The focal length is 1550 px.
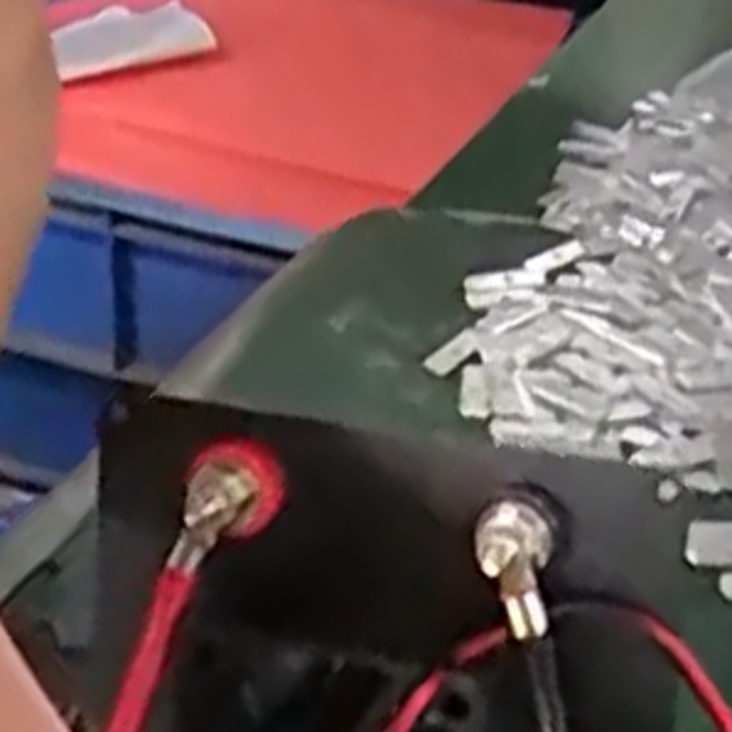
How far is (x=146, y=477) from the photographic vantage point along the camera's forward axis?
0.261 meters

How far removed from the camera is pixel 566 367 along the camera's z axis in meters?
0.435

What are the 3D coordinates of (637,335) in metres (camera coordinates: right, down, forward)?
(0.079, -0.009, 0.449)

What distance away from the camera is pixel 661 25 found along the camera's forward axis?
3.164 feet

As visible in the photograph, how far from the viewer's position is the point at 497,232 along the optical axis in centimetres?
50.0

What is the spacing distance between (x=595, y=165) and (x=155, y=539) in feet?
1.063

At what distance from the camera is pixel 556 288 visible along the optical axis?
465 mm

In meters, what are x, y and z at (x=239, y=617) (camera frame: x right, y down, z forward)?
(-0.020, 0.040, 0.256)

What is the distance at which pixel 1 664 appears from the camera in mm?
179

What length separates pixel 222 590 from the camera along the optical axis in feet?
0.842

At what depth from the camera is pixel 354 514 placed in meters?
0.247

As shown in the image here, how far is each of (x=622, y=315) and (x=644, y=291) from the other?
13mm

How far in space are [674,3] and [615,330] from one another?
1.851 ft

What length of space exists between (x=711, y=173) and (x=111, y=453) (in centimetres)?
32.3

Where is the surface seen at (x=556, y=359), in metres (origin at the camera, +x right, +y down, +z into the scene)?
(0.054, -0.002, 0.438)

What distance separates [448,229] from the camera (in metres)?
0.487

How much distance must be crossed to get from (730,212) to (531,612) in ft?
0.959

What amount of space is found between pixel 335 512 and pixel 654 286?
24.0 cm
